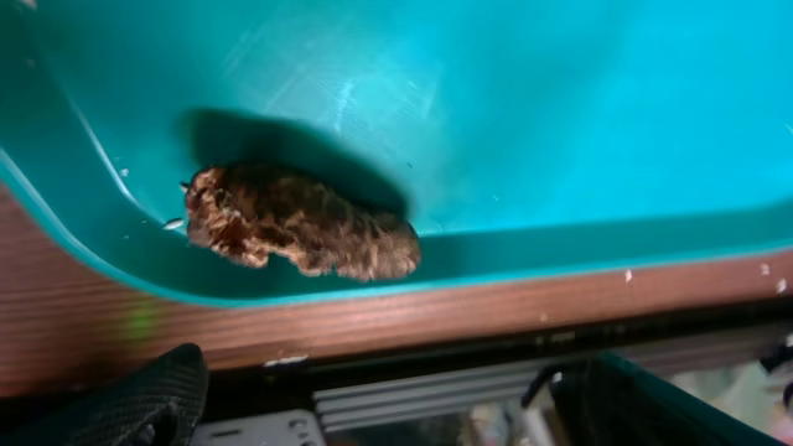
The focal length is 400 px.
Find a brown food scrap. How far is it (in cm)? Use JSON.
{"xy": [263, 211], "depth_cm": 10.3}
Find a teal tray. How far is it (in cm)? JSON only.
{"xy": [565, 128], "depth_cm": 12.7}
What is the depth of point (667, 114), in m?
0.129
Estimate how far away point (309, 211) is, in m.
0.107
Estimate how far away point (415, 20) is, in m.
0.097
